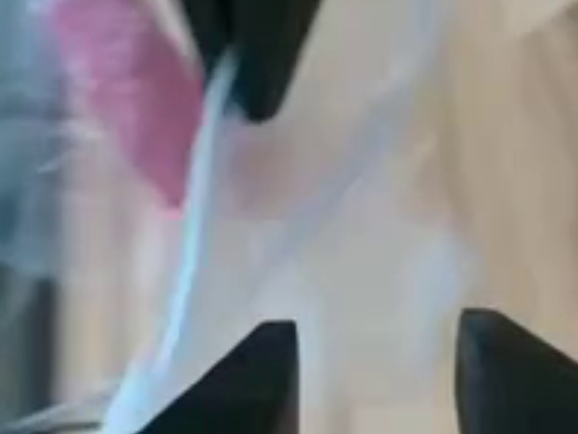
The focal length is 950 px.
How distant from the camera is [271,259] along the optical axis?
0.413 m

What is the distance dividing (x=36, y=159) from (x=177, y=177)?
61mm

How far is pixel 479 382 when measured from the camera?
94 millimetres

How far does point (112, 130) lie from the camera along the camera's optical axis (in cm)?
42.9

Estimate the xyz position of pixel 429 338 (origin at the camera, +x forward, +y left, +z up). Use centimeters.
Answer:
(32.9, -4.9, -4.2)

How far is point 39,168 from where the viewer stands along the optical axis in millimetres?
410

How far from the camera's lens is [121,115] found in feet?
1.377

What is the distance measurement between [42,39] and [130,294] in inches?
5.77

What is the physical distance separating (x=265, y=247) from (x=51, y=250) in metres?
0.091

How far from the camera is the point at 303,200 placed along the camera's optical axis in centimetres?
40.6

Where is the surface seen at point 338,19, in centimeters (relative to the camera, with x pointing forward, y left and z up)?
(41.6, -2.2, 8.7)

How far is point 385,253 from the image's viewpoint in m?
0.357

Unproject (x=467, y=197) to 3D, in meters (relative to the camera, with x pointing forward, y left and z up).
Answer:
(0.330, -0.062, 0.007)

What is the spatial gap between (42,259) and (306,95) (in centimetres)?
13.4

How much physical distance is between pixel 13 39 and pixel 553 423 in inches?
14.98

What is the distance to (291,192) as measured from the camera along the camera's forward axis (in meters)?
0.413

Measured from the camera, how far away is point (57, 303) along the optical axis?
57.2 centimetres

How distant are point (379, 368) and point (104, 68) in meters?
0.180
